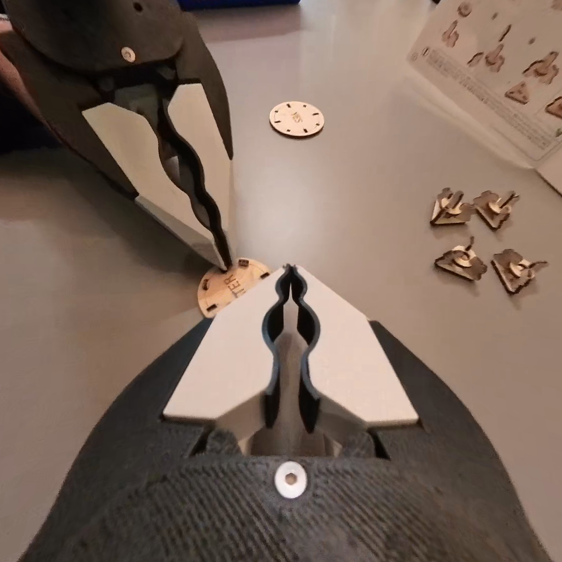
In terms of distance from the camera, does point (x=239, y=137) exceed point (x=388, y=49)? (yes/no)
No.
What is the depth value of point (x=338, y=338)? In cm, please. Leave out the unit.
8.5
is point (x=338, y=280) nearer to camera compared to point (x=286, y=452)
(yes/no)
No.
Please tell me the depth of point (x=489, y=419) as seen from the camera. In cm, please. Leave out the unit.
14.7
